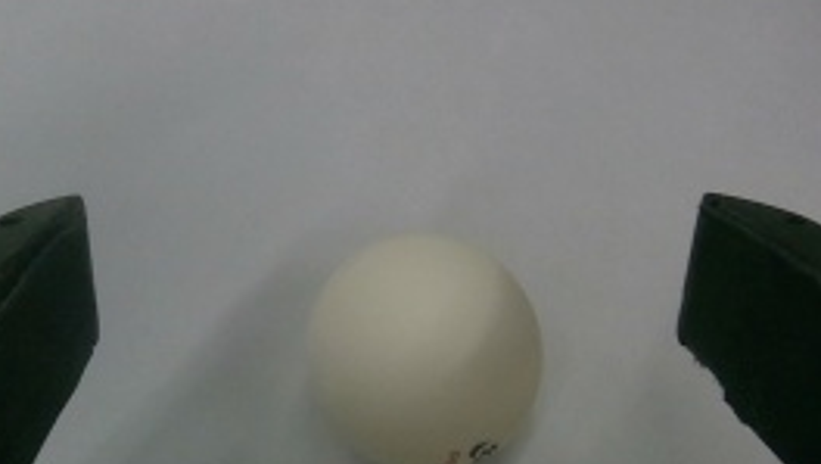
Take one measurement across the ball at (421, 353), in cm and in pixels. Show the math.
Physical size: about 3.9 cm
Opposite edges: (309, 353), (542, 353)
Size in pixels = 542 - 309 = 233 px
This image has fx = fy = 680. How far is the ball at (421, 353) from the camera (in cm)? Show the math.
Depth = focal length * physical size / size in pixels = 680 * 3.9 / 233 = 11.4 cm
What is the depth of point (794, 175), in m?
0.180
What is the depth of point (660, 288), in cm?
15.7
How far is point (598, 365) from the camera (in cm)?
14.5
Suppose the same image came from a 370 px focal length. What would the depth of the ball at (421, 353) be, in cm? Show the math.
Depth = focal length * physical size / size in pixels = 370 * 3.9 / 233 = 6.2 cm
